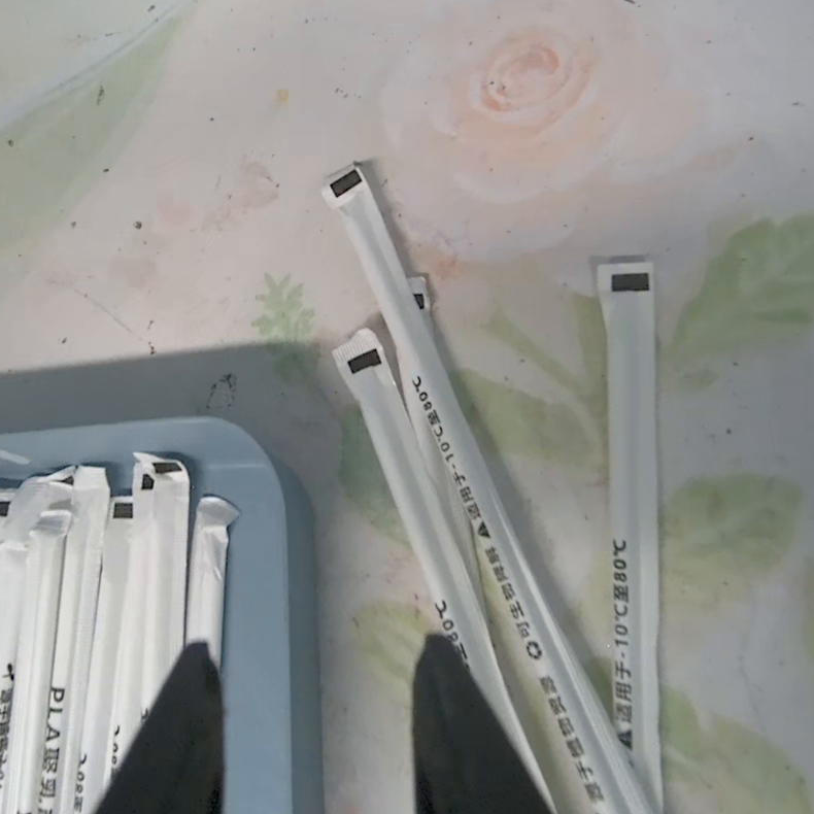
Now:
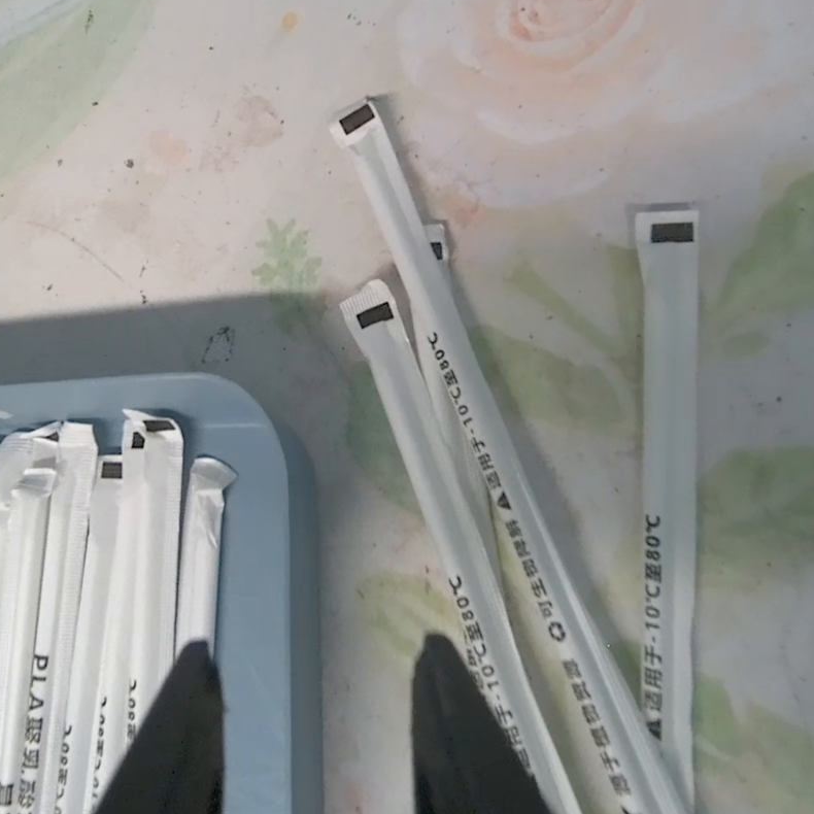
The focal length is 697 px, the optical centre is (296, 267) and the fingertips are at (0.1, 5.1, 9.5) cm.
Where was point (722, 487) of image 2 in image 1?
[680, 513]
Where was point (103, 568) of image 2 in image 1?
[116, 603]
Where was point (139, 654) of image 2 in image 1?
[149, 684]
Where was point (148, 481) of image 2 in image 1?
[157, 520]
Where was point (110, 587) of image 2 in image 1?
[122, 621]
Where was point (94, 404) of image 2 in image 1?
[106, 448]
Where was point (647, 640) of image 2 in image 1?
[617, 656]
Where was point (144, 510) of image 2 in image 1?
[154, 547]
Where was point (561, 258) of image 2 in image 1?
[531, 306]
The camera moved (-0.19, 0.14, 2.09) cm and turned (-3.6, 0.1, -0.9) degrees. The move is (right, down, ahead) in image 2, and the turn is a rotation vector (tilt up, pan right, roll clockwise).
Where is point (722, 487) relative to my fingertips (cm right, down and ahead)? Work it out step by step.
In image 1: (680, 513)
Lens distortion: small
With the camera's turn undone = (680, 513) rotated by (3.6, -0.1, 0.9) degrees = (667, 470)
Disparity in x = 667 - 722 = -55 px
Pixels from centre = 667 - 296 = 371 px
Depth = (focal length · move right - pixels from centre · move ahead) / disparity = (697 · (-0.19) - 371 · 2.09) / (-55) = (-132.43 - 775.39) / (-55) = -907.82 / (-55) = 16.5 cm
Right of the camera ≈ 10.1 cm
Down from the camera ≈ 4.8 cm
From the fingertips = (right, down, depth) - fingertips = (10.1, 4.8, 16.5) - (0.1, 5.1, 9.5) = (10.0, -0.3, 7.0) cm
Between the fingers? no
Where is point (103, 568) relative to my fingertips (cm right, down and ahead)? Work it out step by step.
In image 1: (116, 603)
Lens distortion: small, but non-square pixels can throw off triangulation
Depth by eye ≈ 21.3 cm
Right of the camera ≈ -5.9 cm
Down from the camera ≈ 8.6 cm
From the fingertips = (right, down, depth) - fingertips = (-5.9, 8.6, 21.3) - (0.1, 5.1, 9.5) = (-6.0, 3.5, 11.8) cm
Between the fingers? no
